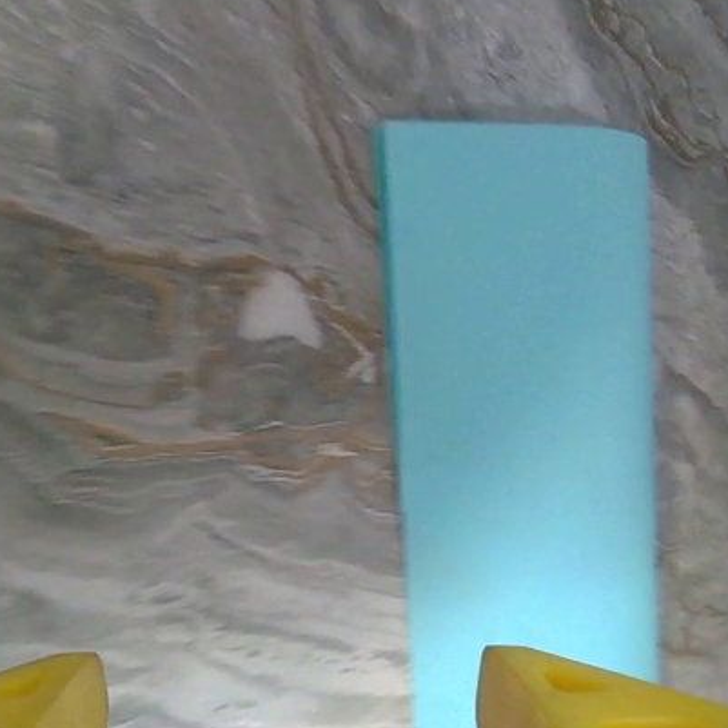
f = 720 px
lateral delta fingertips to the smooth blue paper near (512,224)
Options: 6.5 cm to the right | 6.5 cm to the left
6.5 cm to the right
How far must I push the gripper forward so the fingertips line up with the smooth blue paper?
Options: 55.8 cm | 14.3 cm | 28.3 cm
14.3 cm
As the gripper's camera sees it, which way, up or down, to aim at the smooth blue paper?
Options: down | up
up
